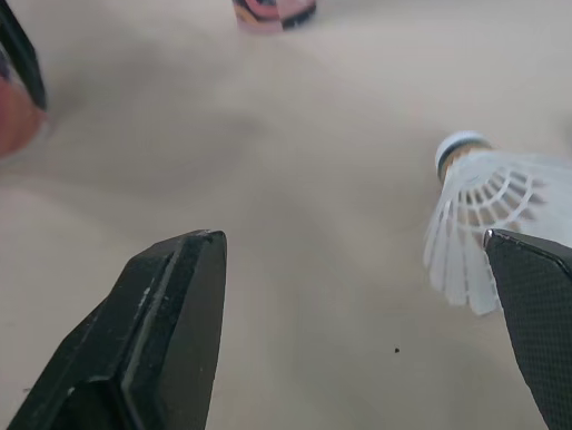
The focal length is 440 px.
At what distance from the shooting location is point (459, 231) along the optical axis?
0.153m

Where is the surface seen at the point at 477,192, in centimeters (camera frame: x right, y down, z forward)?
(7.1, -0.8, 15.6)

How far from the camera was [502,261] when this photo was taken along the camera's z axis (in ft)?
0.300

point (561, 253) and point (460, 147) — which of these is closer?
point (561, 253)

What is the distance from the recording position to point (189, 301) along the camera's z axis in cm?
7.0

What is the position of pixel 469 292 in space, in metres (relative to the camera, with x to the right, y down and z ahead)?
(0.063, 0.027, 0.148)

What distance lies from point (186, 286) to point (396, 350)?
85mm

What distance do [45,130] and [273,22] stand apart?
18.1 cm

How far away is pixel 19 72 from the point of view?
28.9cm

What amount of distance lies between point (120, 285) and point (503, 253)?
0.075 meters

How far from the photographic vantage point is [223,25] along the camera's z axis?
1.183ft

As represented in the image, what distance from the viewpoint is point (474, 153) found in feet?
0.552

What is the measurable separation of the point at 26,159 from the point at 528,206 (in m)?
0.291

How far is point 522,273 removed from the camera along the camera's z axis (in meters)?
0.083

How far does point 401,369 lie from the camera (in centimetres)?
12.0

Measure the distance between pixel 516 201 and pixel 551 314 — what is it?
87 mm

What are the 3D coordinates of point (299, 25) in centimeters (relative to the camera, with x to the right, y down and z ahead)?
(1.1, -14.8, 33.4)

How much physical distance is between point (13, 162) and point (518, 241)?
1.000 ft

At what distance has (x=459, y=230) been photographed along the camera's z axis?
0.153 metres
